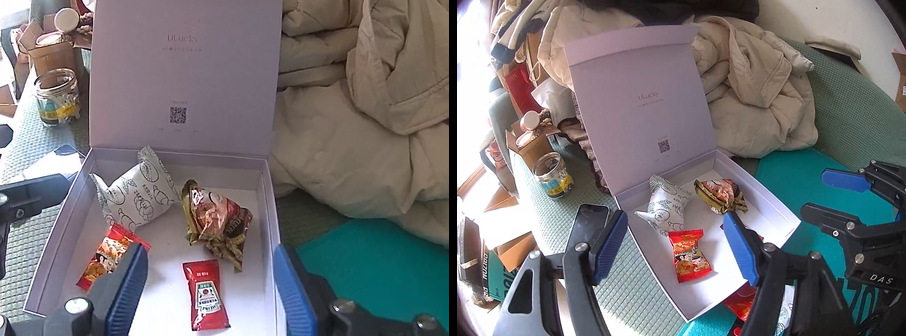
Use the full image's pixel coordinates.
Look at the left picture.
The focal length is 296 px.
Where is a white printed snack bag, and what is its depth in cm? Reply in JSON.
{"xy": [138, 197], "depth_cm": 30.8}
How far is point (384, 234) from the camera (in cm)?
34.8
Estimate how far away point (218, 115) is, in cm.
34.1
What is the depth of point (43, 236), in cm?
31.5
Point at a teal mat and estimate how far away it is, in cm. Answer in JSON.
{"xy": [380, 272], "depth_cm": 30.8}
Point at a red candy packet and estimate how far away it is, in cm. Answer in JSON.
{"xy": [104, 259], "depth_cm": 28.2}
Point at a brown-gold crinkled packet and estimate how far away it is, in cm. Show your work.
Pixel: (217, 221)
Edge pixels: (203, 244), (228, 199)
Span in the image = sqrt((228 - 203)**2 + (244 - 199)**2) = 51 px
Physical span ~ 5.2 cm
Distance from the camera = focal length * physical span / span in the image = 296 * 5.2 / 51 = 30.2 cm
